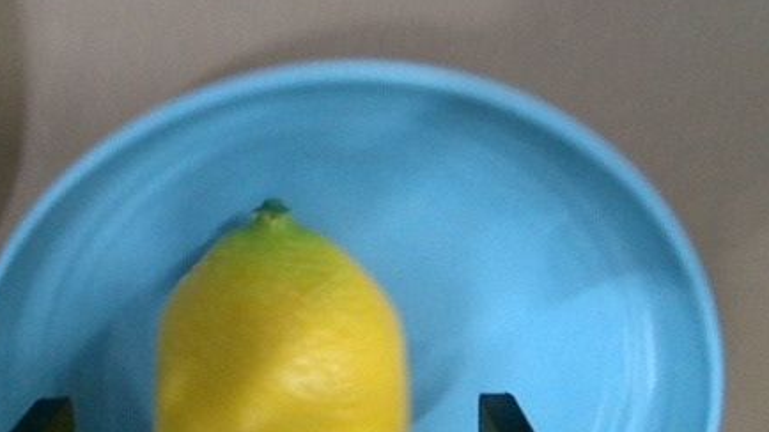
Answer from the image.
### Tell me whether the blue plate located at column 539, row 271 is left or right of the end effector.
Should be right.

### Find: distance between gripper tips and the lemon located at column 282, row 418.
Close to 2.4 centimetres.

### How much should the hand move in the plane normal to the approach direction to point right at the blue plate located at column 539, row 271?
You'd move 6.7 centimetres right and 2.7 centimetres up.

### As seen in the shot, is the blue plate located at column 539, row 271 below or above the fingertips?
The blue plate located at column 539, row 271 appears above the fingertips in the shot.

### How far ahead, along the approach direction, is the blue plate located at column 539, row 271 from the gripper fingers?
Roughly 1.9 centimetres.

